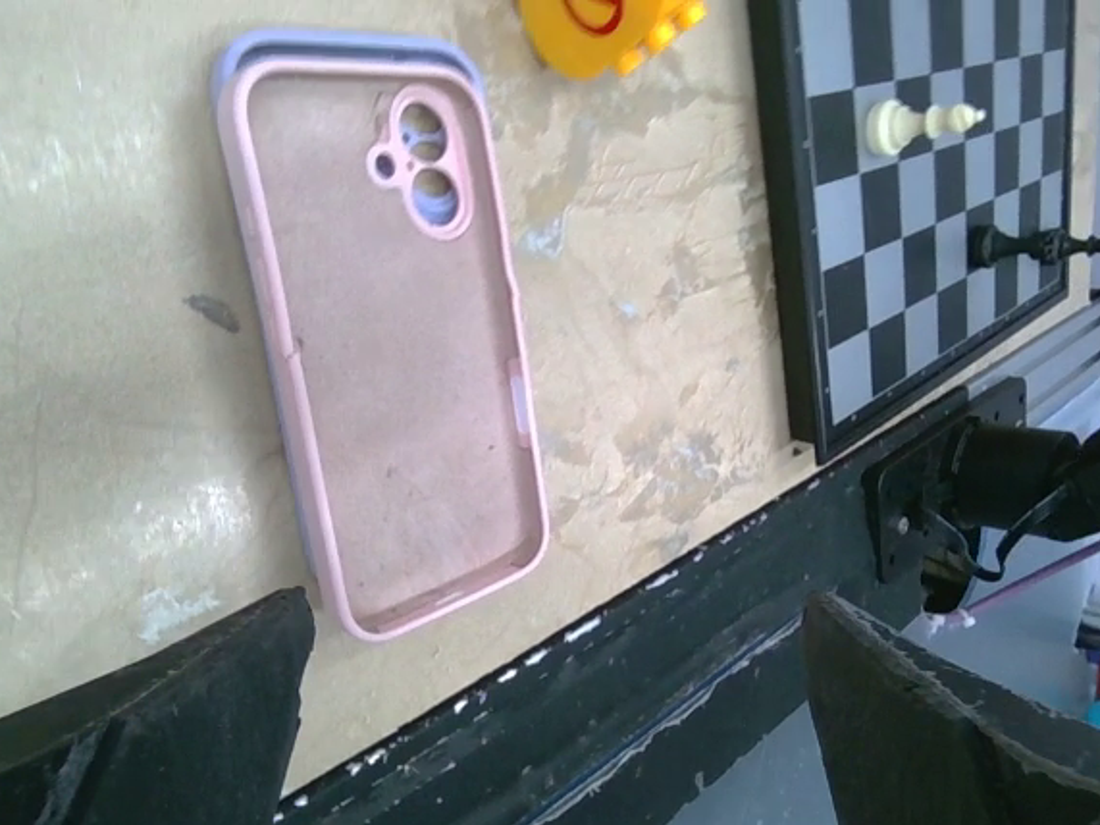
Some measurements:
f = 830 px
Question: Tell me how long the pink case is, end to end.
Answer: 15.4 centimeters.

